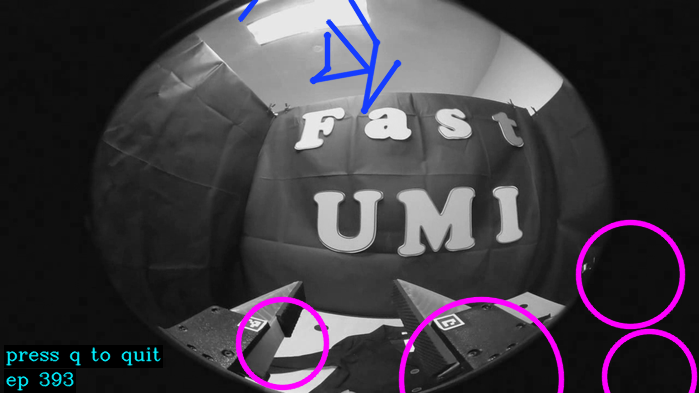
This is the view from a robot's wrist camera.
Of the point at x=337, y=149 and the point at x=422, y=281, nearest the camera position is the point at x=422, y=281.
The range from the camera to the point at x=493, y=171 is 551 mm.
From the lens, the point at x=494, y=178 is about 547 mm away.
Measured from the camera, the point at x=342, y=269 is 641 mm away.
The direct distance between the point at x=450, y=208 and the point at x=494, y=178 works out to 278 mm.
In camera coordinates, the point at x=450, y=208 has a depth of 586 mm.
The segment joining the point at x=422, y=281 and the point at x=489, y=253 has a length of 316 mm.
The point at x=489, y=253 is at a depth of 500 mm.
